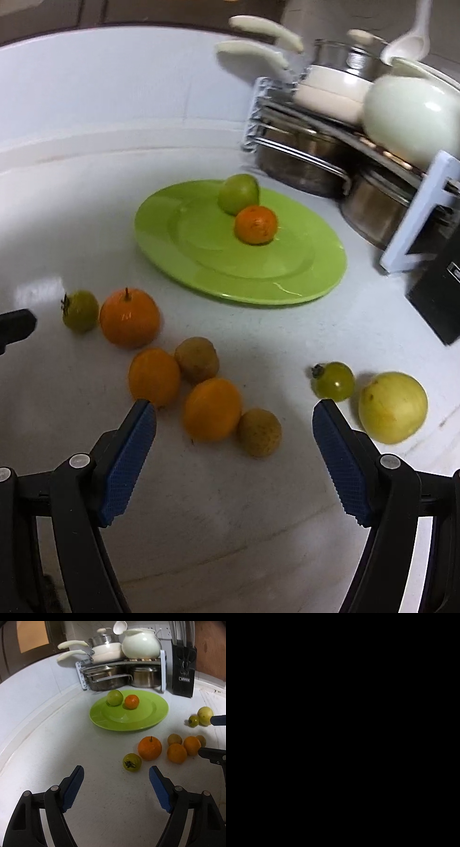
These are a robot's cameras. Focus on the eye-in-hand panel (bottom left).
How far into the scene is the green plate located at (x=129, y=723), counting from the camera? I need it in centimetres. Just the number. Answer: 25
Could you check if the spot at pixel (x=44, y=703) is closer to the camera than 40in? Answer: yes
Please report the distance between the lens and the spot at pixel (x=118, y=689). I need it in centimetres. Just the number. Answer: 46
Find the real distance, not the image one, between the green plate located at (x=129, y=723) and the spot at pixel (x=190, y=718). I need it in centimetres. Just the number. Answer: 15
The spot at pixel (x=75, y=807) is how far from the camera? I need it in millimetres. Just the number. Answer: 133
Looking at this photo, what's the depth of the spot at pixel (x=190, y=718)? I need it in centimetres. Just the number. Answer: 20
